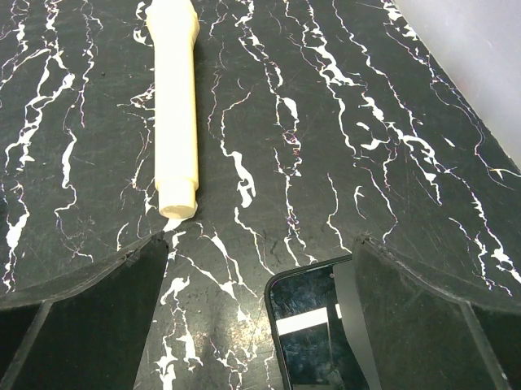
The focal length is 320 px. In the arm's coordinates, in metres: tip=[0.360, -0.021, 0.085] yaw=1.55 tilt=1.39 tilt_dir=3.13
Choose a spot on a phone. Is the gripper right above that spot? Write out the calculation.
Phone: at (322, 347)
Going straight down, the gripper lands at: (265, 281)
Offset right in the image: about 0.033 m
Offset up in the image: about -0.040 m
Image right, in the arm's axes = (cos(yaw), sin(yaw)) = (cos(1.55), sin(1.55)) = (0.021, 1.000)
Image up, in the arm's axes = (-sin(yaw), cos(yaw)) = (-1.000, 0.021)
Move = offset right * image right + offset up * image up = 0.033 * (0.021, 1.000) + (-0.040) * (-1.000, 0.021) = (0.041, 0.032) m
New position = tip + move = (0.360, -0.021) + (0.041, 0.032) = (0.401, 0.011) m
Length of the move = sqrt(0.041^2 + 0.032^2) = 0.052 m
Lined up (within 0.02 m)? 0.052 >= 0.02, so no
